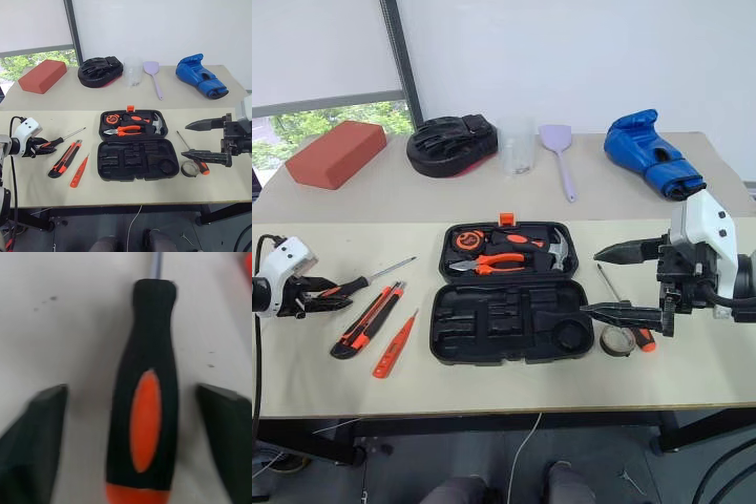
> The spot at pixel x=88, y=260 to the screwdriver at pixel x=142, y=411, how far?
1. 46 mm
2. 70 mm
2
> what is distance of the screwdriver at pixel x=142, y=411 to the camera
1. 58 mm
2. 39 mm
3. 122 mm
4. 84 mm
4
> From the camera, how far is the spot at pixel x=88, y=260?
1. 109 mm
2. 211 mm
3. 788 mm
4. 408 mm
1
> The spot at pixel x=124, y=464 and the spot at pixel x=53, y=312: which of them is farther from the lens?
1. the spot at pixel x=124, y=464
2. the spot at pixel x=53, y=312
2
> The spot at pixel x=156, y=295 is how far from the camera?
1. 100 mm
2. 27 mm
3. 52 mm
4. 14 mm
1
> Length of the straight line joining the spot at pixel x=156, y=295 and the spot at pixel x=124, y=464?
1. 63 mm
2. 33 mm
3. 121 mm
4. 230 mm
1
> how far between the spot at pixel x=147, y=448 and the spot at pixel x=127, y=464
[mm]
8 mm
> How far is it from the spot at pixel x=53, y=312 over to the spot at pixel x=197, y=499?
1. 143 mm
2. 34 mm
3. 55 mm
4. 89 mm
4
